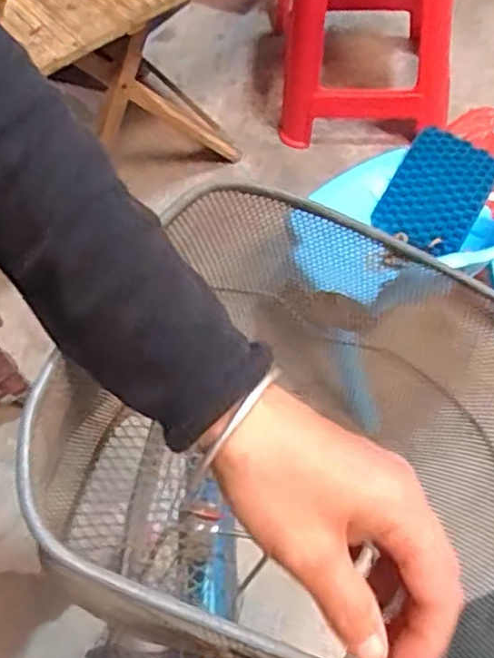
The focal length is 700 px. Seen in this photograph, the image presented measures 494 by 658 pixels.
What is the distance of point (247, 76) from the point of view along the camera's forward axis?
68.77 inches

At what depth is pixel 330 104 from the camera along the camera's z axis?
155.3 cm

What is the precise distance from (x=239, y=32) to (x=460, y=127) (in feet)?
2.35

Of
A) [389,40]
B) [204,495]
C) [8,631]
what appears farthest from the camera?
[389,40]

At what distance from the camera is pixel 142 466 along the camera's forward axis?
0.53 meters

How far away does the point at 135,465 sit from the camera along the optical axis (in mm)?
532

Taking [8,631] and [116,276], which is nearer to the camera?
[116,276]

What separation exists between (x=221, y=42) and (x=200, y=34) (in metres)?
0.06

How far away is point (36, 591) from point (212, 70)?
1288 millimetres

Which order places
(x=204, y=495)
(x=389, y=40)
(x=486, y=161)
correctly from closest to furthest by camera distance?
1. (x=204, y=495)
2. (x=486, y=161)
3. (x=389, y=40)

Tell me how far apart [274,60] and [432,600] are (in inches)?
60.31

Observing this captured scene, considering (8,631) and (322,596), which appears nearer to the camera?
(322,596)

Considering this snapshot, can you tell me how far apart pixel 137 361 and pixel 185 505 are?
0.28 meters

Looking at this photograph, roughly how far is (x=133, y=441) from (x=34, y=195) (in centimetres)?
29.1

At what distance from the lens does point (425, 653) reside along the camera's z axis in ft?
0.91

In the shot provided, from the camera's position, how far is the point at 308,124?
5.287 ft

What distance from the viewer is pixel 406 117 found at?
5.109 feet

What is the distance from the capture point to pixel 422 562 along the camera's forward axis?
26.9cm

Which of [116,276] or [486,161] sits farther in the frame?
[486,161]

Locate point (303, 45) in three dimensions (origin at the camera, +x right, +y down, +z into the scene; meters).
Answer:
(0.126, -0.628, 1.529)

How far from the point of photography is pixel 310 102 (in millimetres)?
1574

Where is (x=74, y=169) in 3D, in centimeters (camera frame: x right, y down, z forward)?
(-6.9, -6.4, 28.1)

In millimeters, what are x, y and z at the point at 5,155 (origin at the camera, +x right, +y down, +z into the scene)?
(-94, -68, 273)
